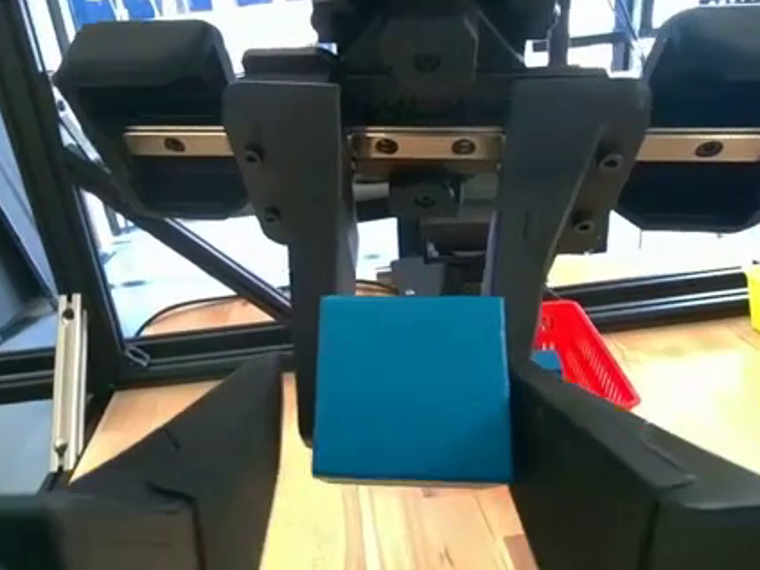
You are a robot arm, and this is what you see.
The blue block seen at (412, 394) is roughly three centimetres across.
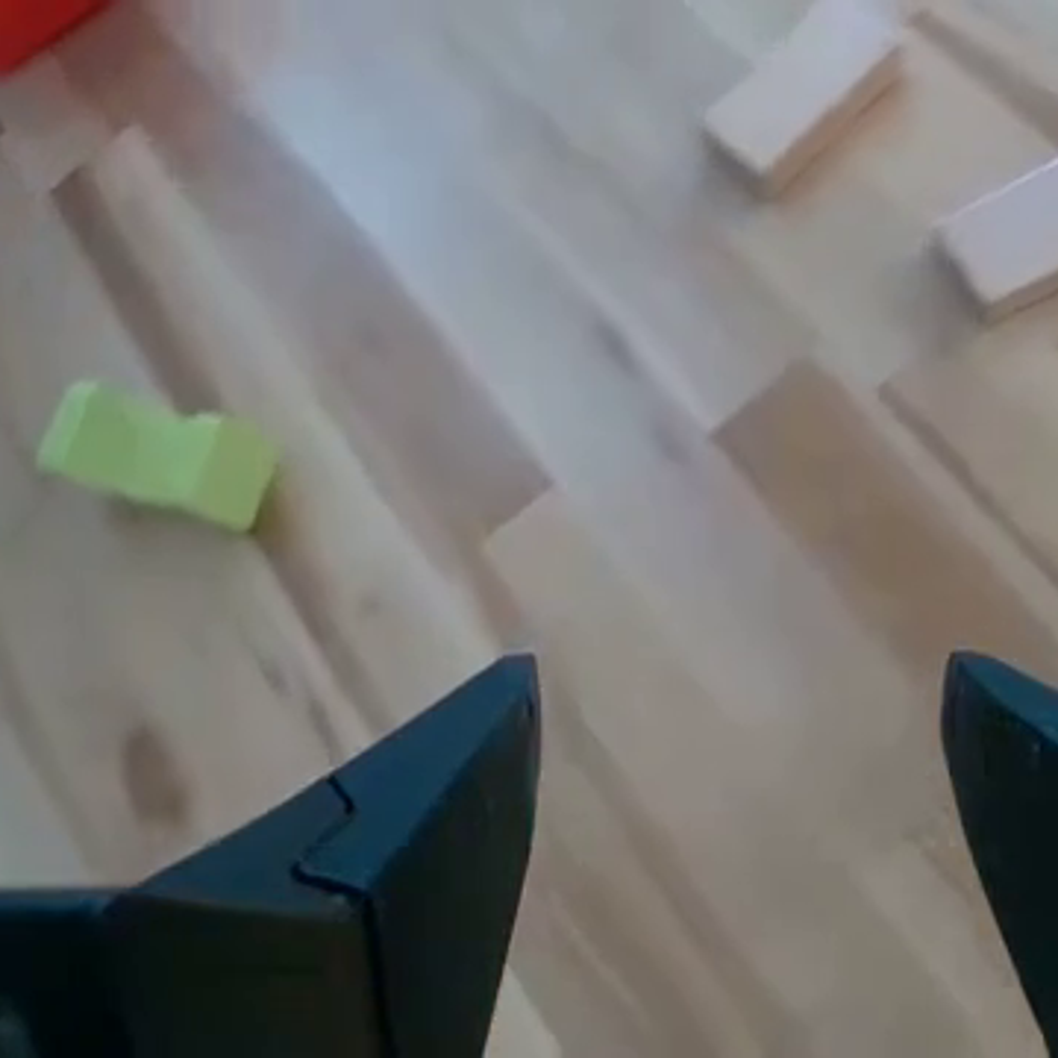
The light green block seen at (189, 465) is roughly three centimetres across.
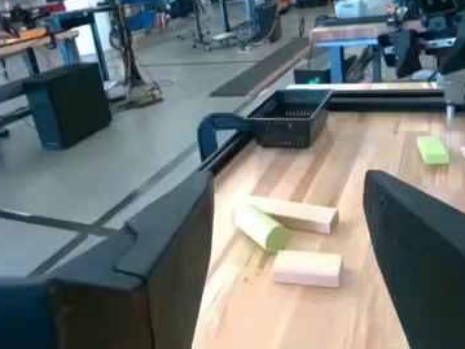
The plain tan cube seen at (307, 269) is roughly three centimetres across.
